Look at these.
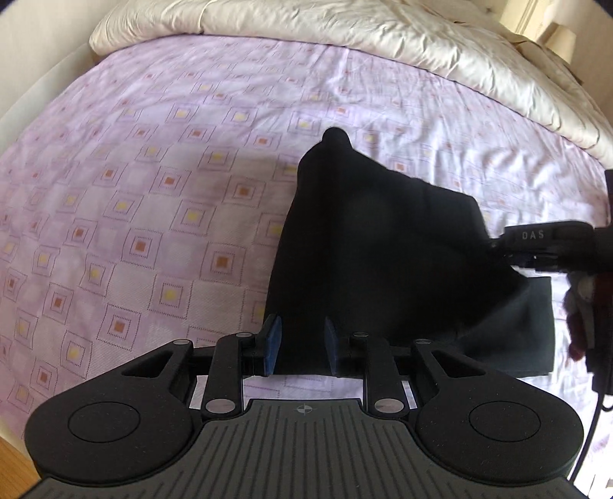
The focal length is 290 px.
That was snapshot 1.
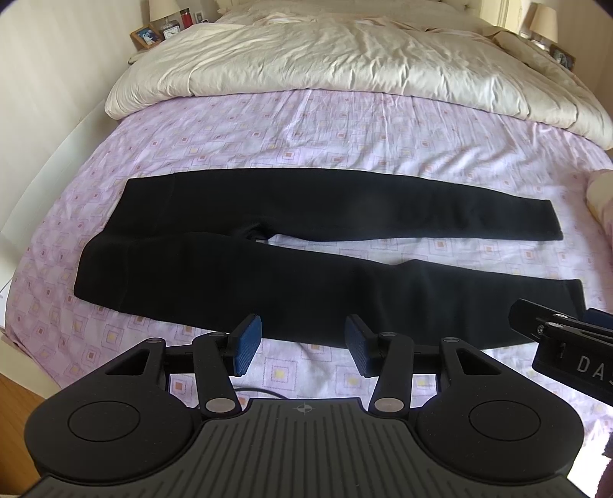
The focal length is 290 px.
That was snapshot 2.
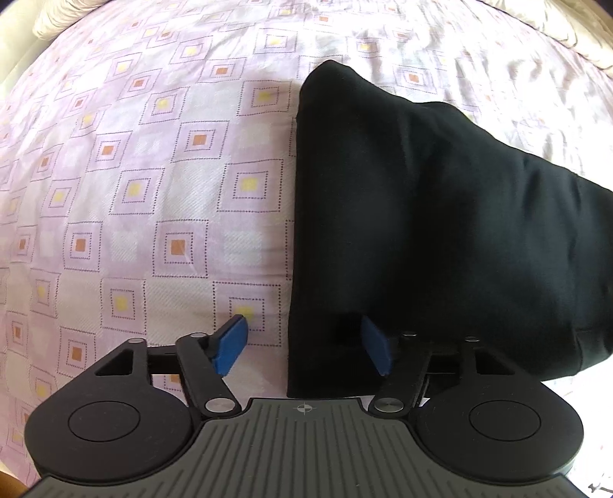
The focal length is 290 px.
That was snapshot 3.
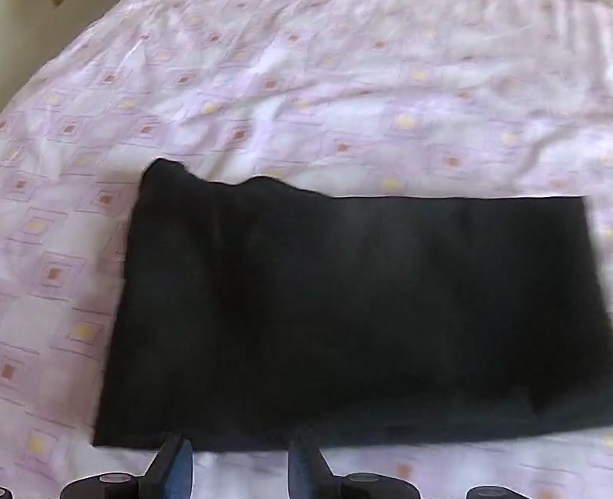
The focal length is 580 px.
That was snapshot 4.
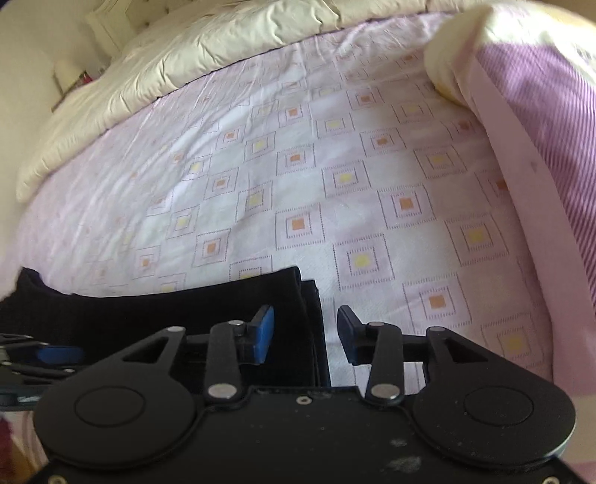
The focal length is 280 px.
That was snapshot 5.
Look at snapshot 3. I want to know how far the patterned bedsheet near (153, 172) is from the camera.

Roughly 18.1cm

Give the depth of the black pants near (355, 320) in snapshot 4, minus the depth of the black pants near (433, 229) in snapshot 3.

18.0cm

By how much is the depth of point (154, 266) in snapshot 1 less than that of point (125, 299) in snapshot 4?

10.6cm

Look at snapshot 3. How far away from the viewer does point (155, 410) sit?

Roughly 5.4cm

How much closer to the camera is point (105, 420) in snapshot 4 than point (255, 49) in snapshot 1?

16.5cm

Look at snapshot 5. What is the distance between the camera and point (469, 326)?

Roughly 14.9cm

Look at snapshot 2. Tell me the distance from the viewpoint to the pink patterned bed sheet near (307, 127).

Roughly 55.9cm

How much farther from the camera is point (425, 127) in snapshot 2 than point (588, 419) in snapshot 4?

26.3cm

